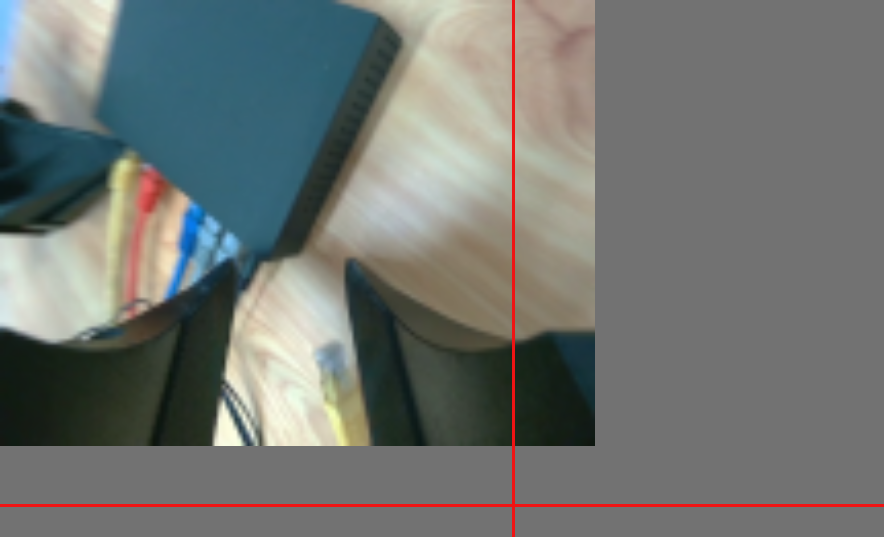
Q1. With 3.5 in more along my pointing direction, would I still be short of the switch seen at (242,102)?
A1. No

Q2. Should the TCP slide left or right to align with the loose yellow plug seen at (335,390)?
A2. right

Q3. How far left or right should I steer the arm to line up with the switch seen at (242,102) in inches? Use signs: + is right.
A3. -0.8

